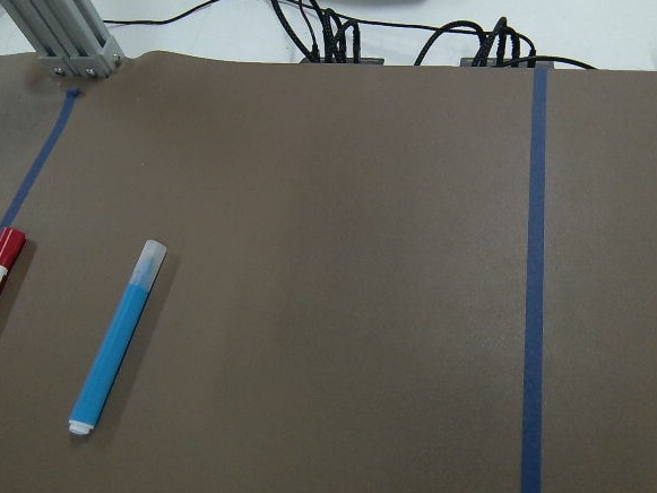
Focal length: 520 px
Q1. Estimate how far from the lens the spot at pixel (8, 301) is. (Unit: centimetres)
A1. That's 38.1cm.

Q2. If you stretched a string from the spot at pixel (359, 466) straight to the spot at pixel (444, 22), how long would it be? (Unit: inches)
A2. I'd say 20.5in.

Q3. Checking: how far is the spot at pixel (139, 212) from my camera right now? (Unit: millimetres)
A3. It's about 406mm away.

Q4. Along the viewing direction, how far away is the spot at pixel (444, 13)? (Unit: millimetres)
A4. I'd estimate 625mm.

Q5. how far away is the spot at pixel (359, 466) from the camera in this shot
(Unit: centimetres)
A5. Estimated at 29.3cm.

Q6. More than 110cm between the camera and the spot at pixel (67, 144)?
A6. Nope

